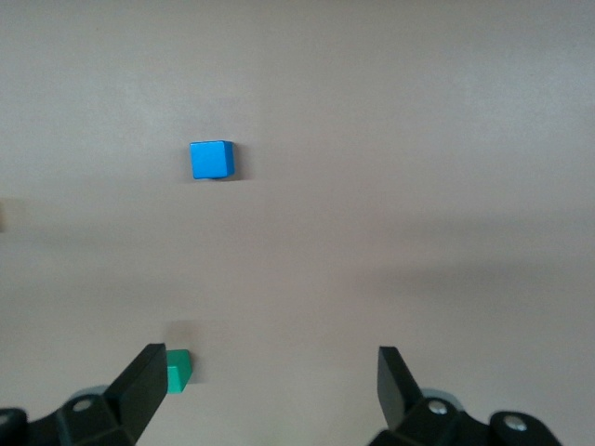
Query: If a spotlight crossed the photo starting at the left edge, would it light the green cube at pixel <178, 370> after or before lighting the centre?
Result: before
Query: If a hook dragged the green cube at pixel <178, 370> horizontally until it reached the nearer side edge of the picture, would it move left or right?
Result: left
